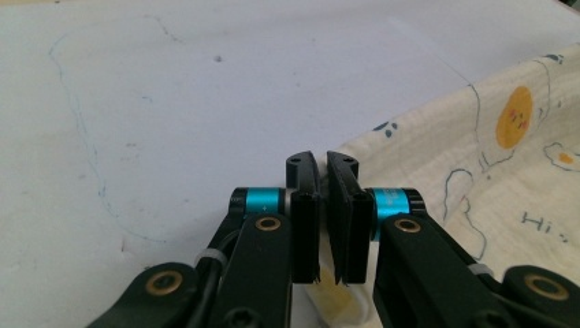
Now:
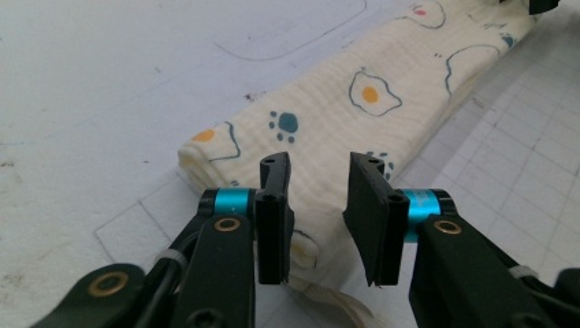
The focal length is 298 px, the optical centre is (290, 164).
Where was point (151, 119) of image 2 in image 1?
hidden
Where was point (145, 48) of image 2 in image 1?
[283, 136]
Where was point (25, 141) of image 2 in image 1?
[165, 237]
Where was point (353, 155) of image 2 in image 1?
on the gripper
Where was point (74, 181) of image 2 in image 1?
hidden
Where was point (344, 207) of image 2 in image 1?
moved
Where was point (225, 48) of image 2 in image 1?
hidden
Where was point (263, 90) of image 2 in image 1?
hidden
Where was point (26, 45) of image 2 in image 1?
[172, 112]
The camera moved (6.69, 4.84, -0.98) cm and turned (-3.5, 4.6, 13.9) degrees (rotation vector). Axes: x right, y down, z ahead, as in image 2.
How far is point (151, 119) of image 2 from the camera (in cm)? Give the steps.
Same point in image 1: hidden, so can't triangulate
Estimated depth ≈ 15.3 cm
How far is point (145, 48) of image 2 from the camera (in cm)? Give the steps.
Same point in image 1: (283, 136)
Lens distortion: small
Without the rotation = (283, 136) rotated by (3.5, -4.6, -13.9) degrees = (250, 123)
Parallax in x = 250 − 145 = 105 px
Pixels from centre = 250 − 290 = -40 px
Depth = (focal length × move right − pixels from centre × move ahead) / parallax = (298 × 6.69 − (-40) × (-0.98)) / 105 = (1993.62 − 39.2) / 105 = 1954.42 / 105 = 18.6 cm
